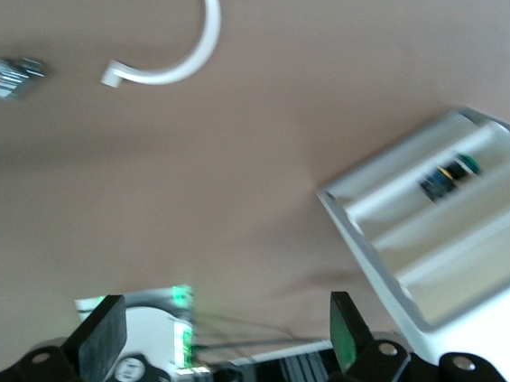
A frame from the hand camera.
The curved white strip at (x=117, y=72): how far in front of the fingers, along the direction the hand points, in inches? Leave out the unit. 11.0
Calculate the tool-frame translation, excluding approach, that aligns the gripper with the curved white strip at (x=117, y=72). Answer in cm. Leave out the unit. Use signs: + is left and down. 15.5, -15.7
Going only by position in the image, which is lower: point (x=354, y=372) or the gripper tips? point (x=354, y=372)
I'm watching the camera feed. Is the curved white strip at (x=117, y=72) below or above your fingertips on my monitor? above
